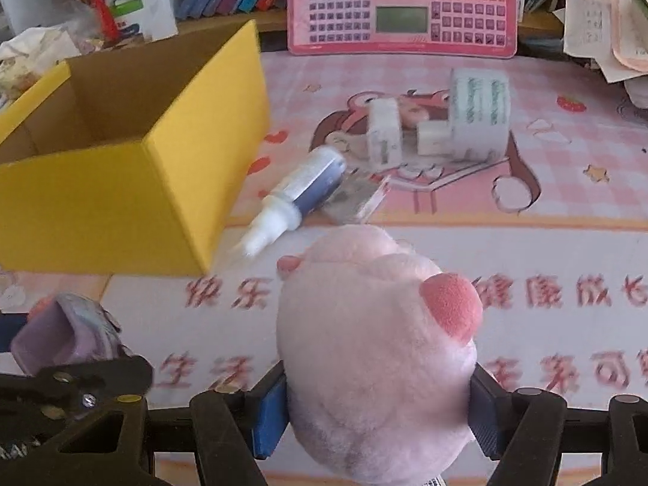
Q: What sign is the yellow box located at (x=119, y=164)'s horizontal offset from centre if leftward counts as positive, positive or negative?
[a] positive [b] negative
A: a
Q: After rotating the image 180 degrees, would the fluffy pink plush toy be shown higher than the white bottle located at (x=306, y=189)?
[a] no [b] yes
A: b
